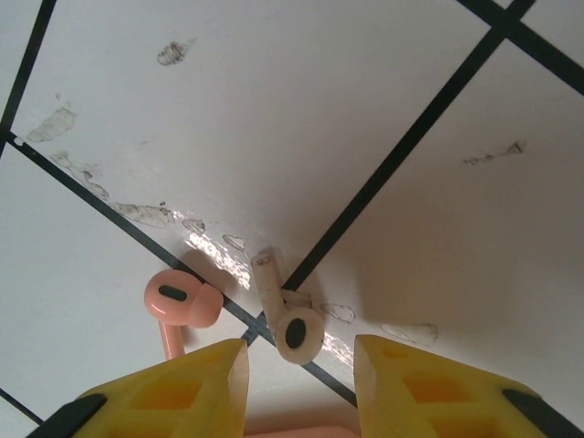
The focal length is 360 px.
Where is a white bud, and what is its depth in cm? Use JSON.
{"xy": [290, 325], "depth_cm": 9.5}
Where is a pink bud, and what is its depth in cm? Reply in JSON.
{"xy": [182, 303], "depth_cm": 10.0}
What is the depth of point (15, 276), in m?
0.127
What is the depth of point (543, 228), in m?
0.087
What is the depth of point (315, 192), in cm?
9.6
